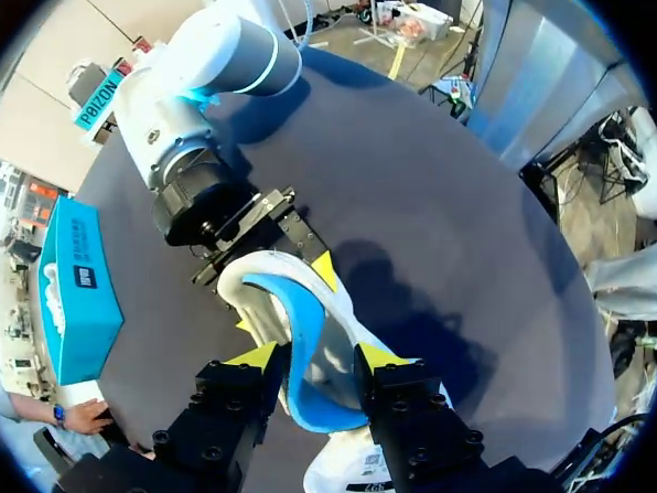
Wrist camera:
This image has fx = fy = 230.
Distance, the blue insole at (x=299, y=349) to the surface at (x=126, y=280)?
Around 42.7 centimetres.

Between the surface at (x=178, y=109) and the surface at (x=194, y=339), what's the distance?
Just about 29.2 centimetres.

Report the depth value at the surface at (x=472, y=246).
Approximately 23.5 centimetres.

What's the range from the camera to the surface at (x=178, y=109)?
Its depth is about 17.2 centimetres.

